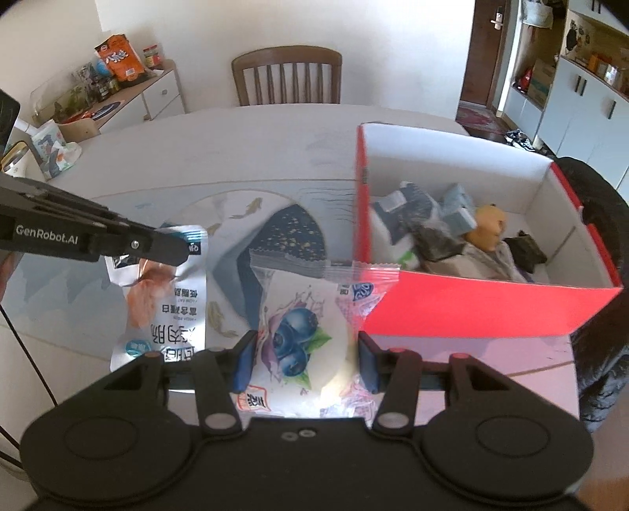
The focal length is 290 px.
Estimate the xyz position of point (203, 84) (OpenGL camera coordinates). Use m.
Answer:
(-0.480, 0.846, -1.085)

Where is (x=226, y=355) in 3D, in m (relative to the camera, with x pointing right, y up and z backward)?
(-0.028, -0.030, -0.096)

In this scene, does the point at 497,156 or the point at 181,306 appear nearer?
the point at 181,306

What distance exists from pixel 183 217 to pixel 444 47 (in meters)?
1.243

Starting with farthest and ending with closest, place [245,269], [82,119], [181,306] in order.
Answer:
[82,119] > [245,269] > [181,306]

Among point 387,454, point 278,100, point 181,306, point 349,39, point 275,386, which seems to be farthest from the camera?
point 278,100

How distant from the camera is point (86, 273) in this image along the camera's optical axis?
0.338 metres

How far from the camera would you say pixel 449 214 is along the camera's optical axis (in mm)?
305

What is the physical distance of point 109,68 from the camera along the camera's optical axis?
78.9 centimetres

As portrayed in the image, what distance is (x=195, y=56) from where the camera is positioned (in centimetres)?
96.7

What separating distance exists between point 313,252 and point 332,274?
0.676ft

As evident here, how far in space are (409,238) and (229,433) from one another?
0.920 ft

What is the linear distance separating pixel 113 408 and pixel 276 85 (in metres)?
1.335

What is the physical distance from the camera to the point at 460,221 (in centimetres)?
29.7

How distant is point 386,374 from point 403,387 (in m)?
0.024

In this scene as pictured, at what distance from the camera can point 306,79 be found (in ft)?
3.467

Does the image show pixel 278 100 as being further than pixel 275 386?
Yes

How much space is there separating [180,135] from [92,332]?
45.7cm

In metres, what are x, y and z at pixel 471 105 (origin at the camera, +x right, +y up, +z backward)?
(1.682, 1.685, -2.335)

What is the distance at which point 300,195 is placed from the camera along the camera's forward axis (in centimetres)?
40.0

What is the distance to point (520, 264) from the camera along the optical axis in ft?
0.932

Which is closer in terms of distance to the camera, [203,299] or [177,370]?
[177,370]

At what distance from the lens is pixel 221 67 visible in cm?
102.7
